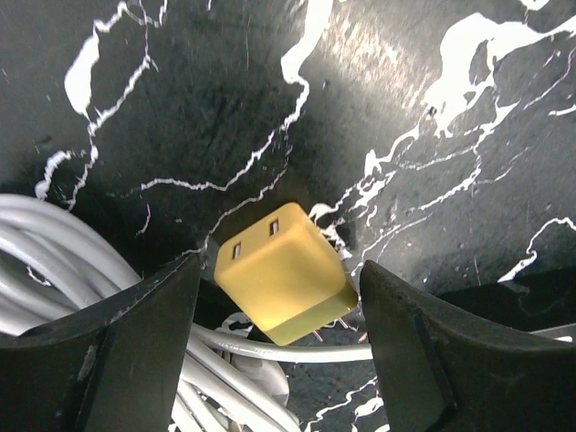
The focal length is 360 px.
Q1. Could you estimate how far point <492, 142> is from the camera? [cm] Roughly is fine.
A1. Roughly 14 centimeters.

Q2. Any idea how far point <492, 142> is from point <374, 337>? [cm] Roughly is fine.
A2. About 9 centimeters, straight-line.

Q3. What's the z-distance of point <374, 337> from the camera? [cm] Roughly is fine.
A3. Point <374, 337> sits about 12 centimeters away.

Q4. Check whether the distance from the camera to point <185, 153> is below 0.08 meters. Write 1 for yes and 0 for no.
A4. 0

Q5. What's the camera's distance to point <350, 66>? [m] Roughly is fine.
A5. Its depth is about 0.12 meters.

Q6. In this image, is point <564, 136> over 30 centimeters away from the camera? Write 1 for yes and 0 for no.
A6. 0

